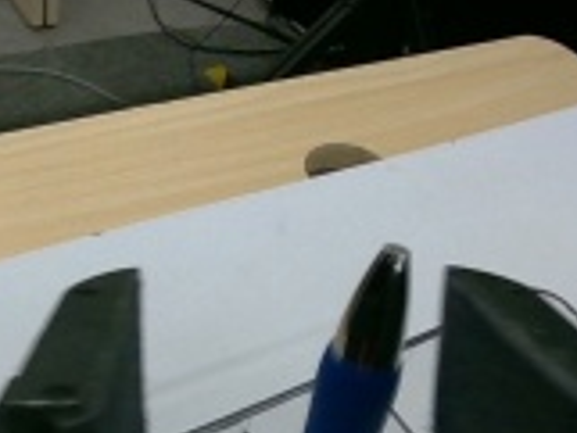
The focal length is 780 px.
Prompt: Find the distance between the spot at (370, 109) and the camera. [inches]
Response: Around 18.3 inches

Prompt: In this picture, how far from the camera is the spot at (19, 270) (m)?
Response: Around 0.286 meters

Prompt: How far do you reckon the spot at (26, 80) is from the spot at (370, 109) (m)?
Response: Around 1.229 meters

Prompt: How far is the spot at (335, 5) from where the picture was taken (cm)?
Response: Around 146.4 centimeters

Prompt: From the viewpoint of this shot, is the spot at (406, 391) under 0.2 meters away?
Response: No

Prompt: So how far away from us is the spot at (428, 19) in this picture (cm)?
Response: Around 132.0 centimeters

